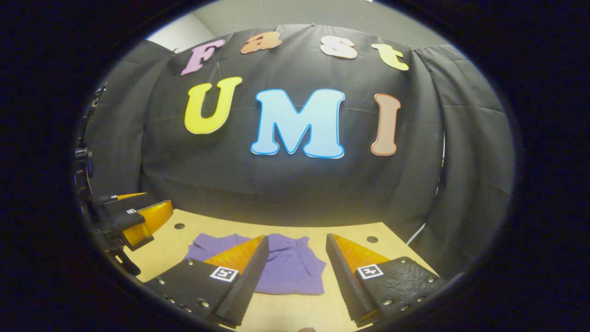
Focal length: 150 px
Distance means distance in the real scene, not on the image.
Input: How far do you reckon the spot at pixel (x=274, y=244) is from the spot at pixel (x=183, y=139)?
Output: The distance is about 25.8 inches.
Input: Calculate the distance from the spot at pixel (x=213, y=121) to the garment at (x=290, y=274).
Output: The distance is about 26.8 inches.
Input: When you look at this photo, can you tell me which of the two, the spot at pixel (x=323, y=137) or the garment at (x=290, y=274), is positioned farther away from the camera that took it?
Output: The spot at pixel (x=323, y=137) is the more distant one.
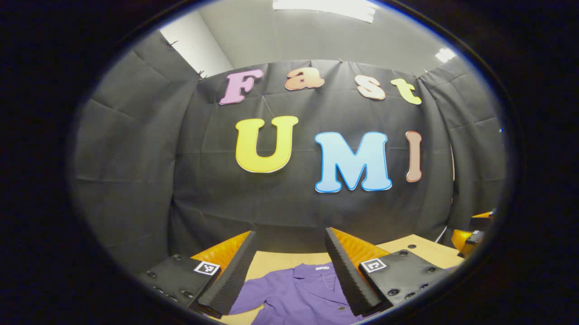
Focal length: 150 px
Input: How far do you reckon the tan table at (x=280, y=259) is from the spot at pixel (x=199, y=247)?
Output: The distance is about 23.6 inches.
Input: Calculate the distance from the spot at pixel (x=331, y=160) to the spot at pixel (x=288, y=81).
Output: The distance is about 27.1 inches.
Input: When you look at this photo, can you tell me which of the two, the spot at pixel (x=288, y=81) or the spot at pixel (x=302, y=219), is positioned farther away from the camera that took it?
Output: The spot at pixel (x=288, y=81) is the more distant one.
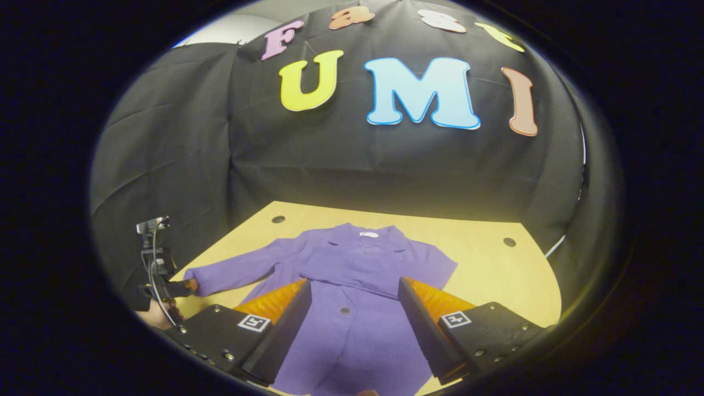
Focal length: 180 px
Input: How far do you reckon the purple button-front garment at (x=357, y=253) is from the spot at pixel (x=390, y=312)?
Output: The distance is about 7.9 inches.
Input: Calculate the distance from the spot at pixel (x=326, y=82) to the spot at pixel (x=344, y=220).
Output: The distance is about 22.9 inches.
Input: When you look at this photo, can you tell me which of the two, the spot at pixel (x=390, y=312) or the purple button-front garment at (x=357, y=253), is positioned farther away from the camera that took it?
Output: The purple button-front garment at (x=357, y=253) is the more distant one.
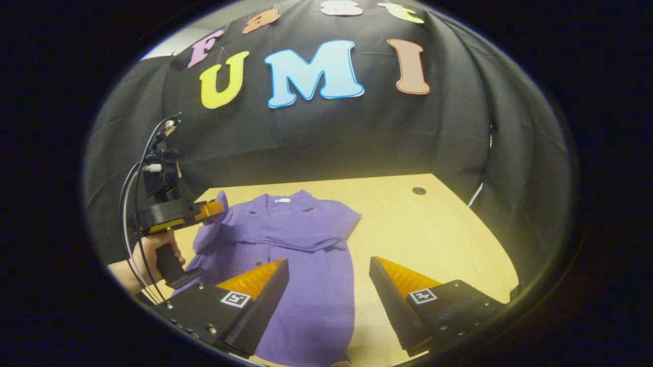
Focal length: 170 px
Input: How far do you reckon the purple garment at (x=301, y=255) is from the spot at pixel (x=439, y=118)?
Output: The distance is about 28.3 inches.
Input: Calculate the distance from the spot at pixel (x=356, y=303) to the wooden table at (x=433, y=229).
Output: The distance is about 11.0 inches.
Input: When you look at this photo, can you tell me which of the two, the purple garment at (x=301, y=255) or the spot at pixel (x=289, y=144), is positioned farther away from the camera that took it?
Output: The spot at pixel (x=289, y=144) is the more distant one.
